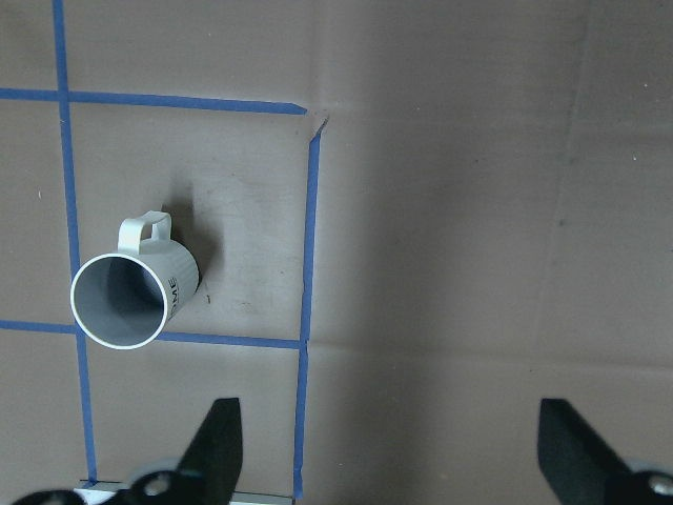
[INFO] pixel [36, 204] distance from viewpoint: 49.0 cm
[INFO] pixel [231, 354] → pixel [36, 204] length: 24.7 cm
[INFO] pixel [95, 225] depth from viewpoint: 49.6 cm
[INFO] pixel [231, 354] distance from lens: 52.6 cm
[INFO] viewer distance to pixel [403, 229]: 48.5 cm
[INFO] range to pixel [154, 80]: 45.5 cm
[INFO] pixel [241, 122] depth (from camera): 46.3 cm
[INFO] pixel [644, 159] depth: 46.2 cm
